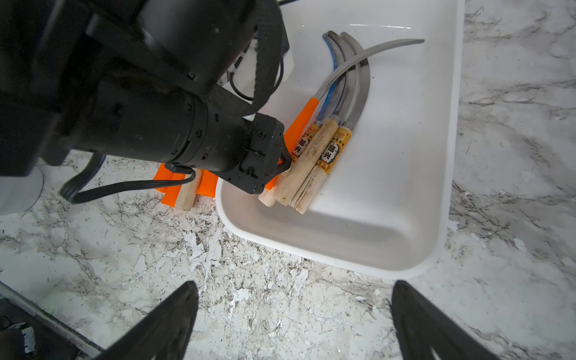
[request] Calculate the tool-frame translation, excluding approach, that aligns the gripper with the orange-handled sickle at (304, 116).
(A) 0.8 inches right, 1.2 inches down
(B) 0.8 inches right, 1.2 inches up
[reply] B
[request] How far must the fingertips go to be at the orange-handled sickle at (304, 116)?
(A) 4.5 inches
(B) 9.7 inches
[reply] B
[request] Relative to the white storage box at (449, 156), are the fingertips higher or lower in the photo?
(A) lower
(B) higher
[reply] A
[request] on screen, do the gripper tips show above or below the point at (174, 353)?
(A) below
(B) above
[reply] B
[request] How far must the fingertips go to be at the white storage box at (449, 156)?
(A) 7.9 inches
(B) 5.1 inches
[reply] A
